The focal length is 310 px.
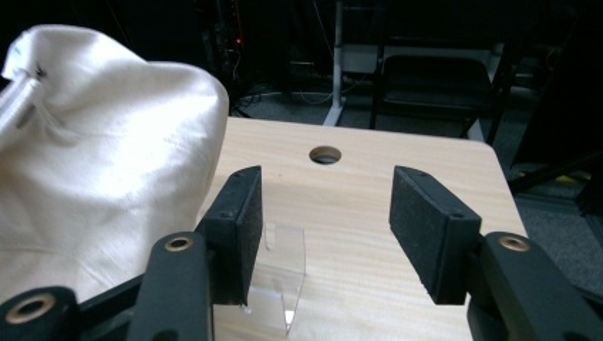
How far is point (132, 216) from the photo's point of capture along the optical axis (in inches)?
5.89

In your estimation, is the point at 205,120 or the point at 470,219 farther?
the point at 205,120

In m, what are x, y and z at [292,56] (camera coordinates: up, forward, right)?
(0.710, 1.920, -0.054)

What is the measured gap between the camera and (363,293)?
11.76 inches

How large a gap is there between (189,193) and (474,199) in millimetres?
356

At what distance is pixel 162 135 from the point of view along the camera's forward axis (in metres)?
0.17

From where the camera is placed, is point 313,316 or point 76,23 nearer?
point 313,316

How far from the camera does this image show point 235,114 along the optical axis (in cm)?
183.7

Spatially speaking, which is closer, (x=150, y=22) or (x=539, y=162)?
(x=539, y=162)

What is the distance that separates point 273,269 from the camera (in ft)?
1.05

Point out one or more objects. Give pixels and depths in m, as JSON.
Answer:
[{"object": "cloth", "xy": [91, 164], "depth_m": 0.159}]

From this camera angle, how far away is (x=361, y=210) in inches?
15.07

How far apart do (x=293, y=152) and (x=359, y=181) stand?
11.6 cm

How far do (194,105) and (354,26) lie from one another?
144.9cm

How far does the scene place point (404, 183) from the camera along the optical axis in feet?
0.30

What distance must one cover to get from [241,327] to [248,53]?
179.0 centimetres

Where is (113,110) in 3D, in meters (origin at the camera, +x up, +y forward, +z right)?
(0.035, 0.179, -0.109)

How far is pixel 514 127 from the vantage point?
155.1 centimetres
